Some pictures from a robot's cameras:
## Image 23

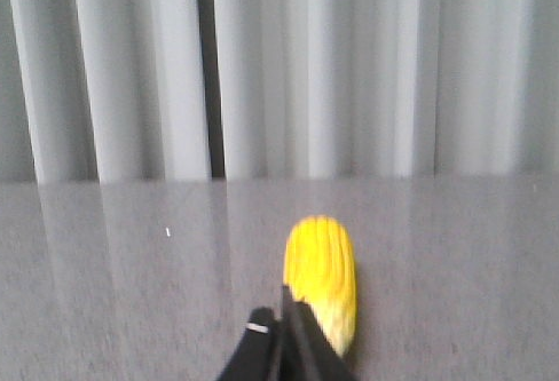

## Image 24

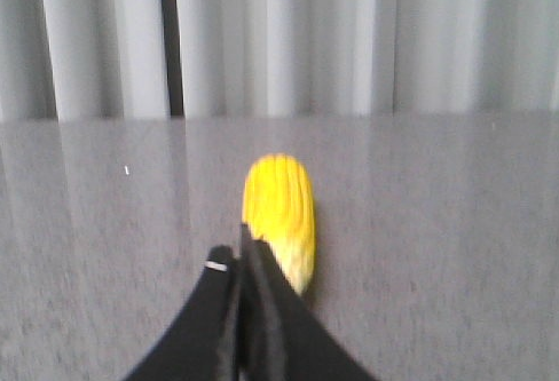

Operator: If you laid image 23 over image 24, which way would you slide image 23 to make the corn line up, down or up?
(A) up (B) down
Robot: A
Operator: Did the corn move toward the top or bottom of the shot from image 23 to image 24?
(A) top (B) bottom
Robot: A
